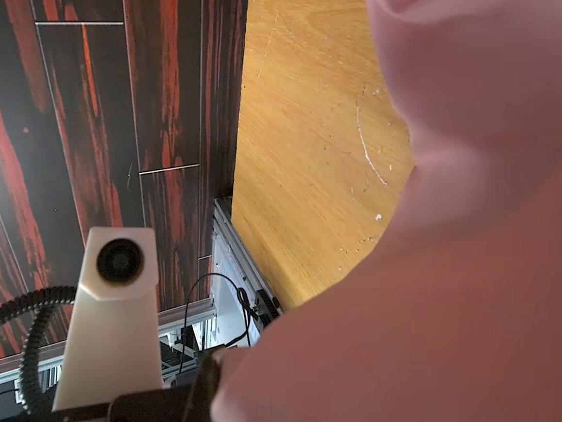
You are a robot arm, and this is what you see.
Say the depth of the surface at (x=72, y=39). [m] Number only.
0.380
Which has the larger distance to the camera, the surface at (x=128, y=72) or the surface at (x=366, y=165)?
surface at (x=128, y=72)
Report the point-to-point distance between the surface at (x=359, y=224) and the surface at (x=86, y=204). [m] Number only.
0.453
I'm trying to tell which is farther from the camera, the surface at (x=359, y=224) or the surface at (x=25, y=147).
surface at (x=25, y=147)
Depth estimate for the surface at (x=147, y=333), please. [m] Number only.
0.158
